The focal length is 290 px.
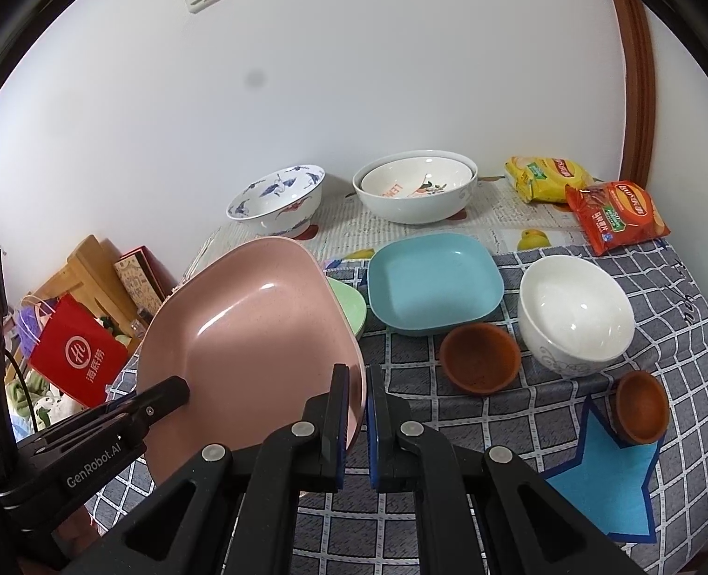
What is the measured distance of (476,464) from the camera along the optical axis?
6.2 centimetres

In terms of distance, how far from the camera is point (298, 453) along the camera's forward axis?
6.7cm

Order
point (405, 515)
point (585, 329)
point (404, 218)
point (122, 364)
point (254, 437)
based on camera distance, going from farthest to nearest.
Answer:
point (122, 364) > point (404, 218) > point (585, 329) > point (405, 515) > point (254, 437)

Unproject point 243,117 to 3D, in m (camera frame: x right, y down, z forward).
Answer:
(-0.213, -0.332, 0.456)

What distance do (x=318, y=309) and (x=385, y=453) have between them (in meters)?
0.09

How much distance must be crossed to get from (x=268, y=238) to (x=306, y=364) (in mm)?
75

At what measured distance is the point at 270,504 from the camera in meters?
0.05

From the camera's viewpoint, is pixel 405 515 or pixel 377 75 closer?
pixel 405 515

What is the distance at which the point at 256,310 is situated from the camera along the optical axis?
0.561 ft

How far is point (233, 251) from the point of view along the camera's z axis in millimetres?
168

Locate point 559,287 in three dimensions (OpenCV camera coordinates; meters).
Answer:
(0.209, -0.003, 0.237)

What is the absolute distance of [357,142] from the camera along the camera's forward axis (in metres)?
0.49

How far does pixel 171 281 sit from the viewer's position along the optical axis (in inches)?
29.79

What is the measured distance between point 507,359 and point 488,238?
7.68 inches

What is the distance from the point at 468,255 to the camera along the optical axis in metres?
0.33

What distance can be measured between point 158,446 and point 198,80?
0.60 meters

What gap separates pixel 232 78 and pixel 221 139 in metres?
0.13

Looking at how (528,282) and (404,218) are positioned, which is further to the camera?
(404,218)

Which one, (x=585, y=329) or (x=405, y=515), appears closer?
(x=405, y=515)

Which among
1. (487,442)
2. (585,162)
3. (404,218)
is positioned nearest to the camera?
(487,442)

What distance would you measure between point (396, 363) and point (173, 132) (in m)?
0.63

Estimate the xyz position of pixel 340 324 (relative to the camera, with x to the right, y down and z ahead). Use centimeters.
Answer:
(-0.6, 1.8, 13.4)

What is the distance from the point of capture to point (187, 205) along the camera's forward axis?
58.8cm
